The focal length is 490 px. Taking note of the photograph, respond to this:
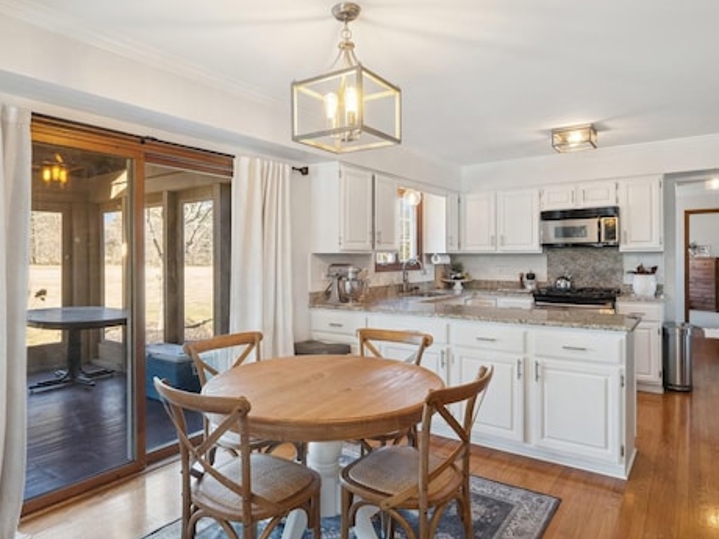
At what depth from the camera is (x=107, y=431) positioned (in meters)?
3.05

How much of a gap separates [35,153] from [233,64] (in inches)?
46.3

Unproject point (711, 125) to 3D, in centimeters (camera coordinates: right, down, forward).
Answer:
(296, -121, 418)

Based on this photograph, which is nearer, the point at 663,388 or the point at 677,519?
the point at 677,519

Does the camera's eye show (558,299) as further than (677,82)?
Yes

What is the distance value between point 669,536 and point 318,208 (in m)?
3.12

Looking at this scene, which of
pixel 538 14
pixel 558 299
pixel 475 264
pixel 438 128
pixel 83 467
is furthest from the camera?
pixel 475 264

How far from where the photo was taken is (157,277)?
319cm

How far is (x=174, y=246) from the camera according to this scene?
3.37 metres

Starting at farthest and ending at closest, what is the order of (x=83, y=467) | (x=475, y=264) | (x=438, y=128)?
1. (x=475, y=264)
2. (x=438, y=128)
3. (x=83, y=467)

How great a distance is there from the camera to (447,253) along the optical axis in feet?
20.1

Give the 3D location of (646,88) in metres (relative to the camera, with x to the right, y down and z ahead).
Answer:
(1.90, -1.20, 3.29)

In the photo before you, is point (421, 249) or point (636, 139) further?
point (421, 249)

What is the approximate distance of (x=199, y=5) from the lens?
2167mm

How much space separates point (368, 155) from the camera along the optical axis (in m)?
4.28

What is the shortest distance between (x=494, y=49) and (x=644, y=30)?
0.72 m

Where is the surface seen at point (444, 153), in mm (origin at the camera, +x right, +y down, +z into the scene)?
(906, -1238, 5247)

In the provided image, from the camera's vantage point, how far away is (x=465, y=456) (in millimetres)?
1938

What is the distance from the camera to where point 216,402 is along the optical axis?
1.60 m

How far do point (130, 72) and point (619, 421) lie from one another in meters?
3.37

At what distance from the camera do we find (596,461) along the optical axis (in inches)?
118

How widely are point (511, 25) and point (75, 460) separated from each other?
339 centimetres

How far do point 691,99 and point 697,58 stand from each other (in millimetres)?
807
